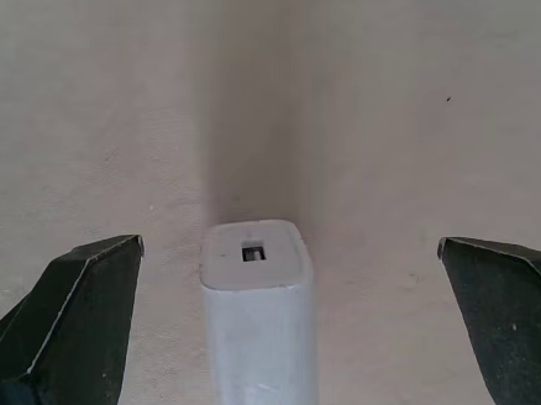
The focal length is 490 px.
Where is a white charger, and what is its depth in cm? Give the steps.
Location: (257, 278)
Opposite edges: (211, 357), (315, 345)
Size in pixels = sqrt((315 - 211)^2 + (357 - 345)^2) = 105 px
True size: about 2.4 cm
Distance from the camera = focal length * true size / size in pixels = 490 * 2.4 / 105 = 11.2 cm
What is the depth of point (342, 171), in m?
0.133
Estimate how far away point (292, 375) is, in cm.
10.9
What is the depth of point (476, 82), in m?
0.131
